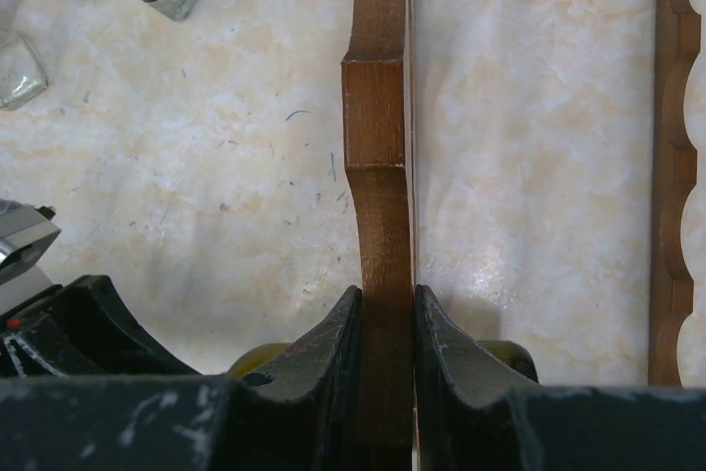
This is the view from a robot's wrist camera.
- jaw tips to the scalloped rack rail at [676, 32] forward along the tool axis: 250 mm.
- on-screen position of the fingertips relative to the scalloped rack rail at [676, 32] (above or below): Below.
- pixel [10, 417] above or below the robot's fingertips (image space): Below.
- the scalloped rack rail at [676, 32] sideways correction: Right: 216 mm.
